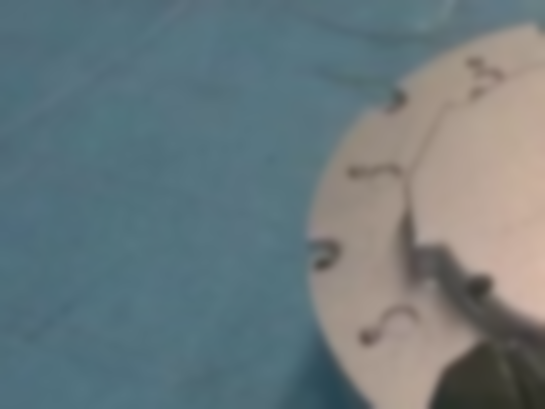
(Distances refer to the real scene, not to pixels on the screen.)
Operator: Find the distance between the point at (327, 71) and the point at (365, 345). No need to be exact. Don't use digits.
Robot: Eleven centimetres
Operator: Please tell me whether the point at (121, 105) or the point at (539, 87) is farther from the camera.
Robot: The point at (121, 105)
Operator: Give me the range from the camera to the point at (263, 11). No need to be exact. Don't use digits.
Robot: Twenty-four centimetres
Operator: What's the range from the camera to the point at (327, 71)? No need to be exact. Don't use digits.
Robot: Twenty-one centimetres
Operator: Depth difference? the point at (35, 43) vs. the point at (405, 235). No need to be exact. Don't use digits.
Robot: Twelve centimetres
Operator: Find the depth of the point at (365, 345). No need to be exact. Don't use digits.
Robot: Eleven centimetres
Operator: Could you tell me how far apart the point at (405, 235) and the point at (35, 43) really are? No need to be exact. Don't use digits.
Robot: Sixteen centimetres
